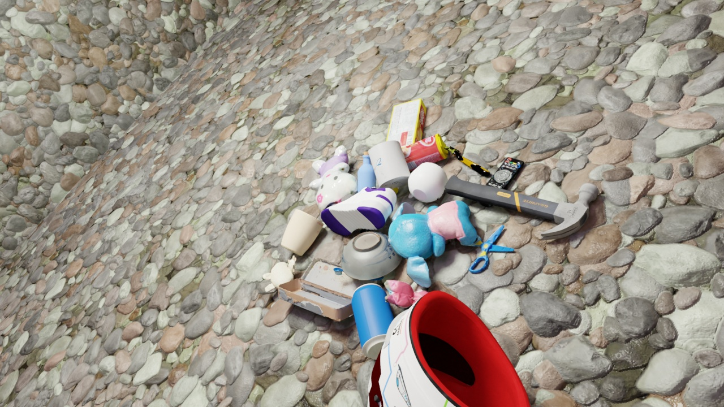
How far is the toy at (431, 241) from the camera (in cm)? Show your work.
Edge pixels: (400, 255), (464, 202)
True span parallel to the image plane ≈ 18.3 cm
Span in pixels = √((464 - 400)² + (255 - 202)²) = 83 px
Focal length ≈ 520 px
Distance from the camera = focal length · true span / span in pixels = 520 · 18.3 / 83 = 114.7 cm
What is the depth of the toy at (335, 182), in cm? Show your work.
Edge pixels: (309, 187), (349, 166)
True span parallel to the image plane ≈ 12.6 cm
Span in pixels = √((349 - 309)² + (187 - 166)²) = 45 px
Distance from the camera = focal length · true span / span in pixels = 520 · 12.6 / 45 = 145.6 cm
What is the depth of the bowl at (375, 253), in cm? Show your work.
Edge pixels: (341, 258), (402, 258)
True span parallel to the image plane ≈ 14.0 cm
Span in pixels = 402 - 341 = 61 px
Distance from the camera = focal length · true span / span in pixels = 520 · 14.0 / 61 = 119.3 cm
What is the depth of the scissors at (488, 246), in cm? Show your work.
Edge pixels: (470, 272), (510, 247)
True span parallel to the image plane ≈ 9.9 cm
Span in pixels = √((510 - 470)² + (272 - 247)²) = 47 px
Distance from the camera = focal length · true span / span in pixels = 520 · 9.9 / 47 = 109.5 cm
